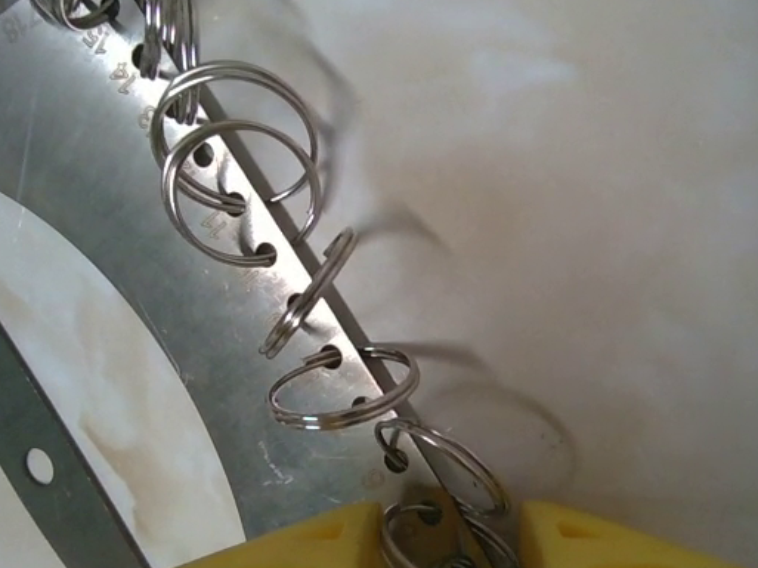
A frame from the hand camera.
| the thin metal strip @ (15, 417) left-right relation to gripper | Left |
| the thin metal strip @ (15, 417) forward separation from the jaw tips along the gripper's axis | 0.03m |
